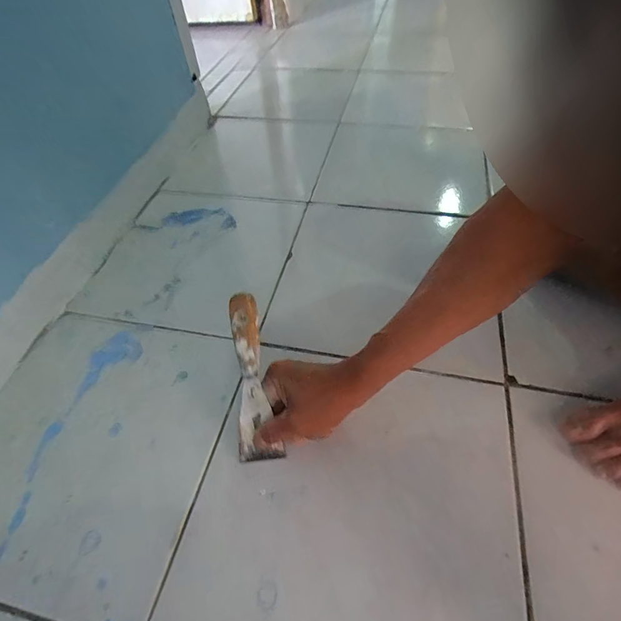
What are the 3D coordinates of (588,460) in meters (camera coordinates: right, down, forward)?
(0.269, 0.145, 0.364)

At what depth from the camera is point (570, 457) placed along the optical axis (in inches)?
14.48

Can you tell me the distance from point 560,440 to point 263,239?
484mm

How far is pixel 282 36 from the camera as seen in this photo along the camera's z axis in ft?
4.262

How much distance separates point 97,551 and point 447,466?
13.34 inches

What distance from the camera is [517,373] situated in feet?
1.445

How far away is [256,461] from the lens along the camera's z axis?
1.275ft

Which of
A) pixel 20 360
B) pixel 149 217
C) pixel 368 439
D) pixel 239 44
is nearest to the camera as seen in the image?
pixel 368 439

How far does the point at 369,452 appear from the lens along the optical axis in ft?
1.300

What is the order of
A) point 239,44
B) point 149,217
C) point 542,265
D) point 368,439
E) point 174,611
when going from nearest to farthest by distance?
point 174,611, point 542,265, point 368,439, point 149,217, point 239,44

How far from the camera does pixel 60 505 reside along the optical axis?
37.0 cm

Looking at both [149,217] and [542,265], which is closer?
[542,265]

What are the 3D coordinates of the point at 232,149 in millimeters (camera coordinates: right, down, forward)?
(-179, -371, 869)

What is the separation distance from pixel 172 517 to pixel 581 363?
0.470m

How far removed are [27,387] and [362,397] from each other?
414 millimetres

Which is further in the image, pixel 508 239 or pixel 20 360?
pixel 20 360

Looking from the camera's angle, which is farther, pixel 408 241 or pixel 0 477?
pixel 408 241

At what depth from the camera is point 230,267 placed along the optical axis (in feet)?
1.927

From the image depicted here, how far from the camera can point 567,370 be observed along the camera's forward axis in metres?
0.436

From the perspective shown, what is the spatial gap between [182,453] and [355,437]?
184 millimetres

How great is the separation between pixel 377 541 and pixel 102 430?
12.34 inches

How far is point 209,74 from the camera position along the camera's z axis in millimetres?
1066

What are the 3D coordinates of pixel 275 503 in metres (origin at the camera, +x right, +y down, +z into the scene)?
(-0.033, 0.186, 0.364)
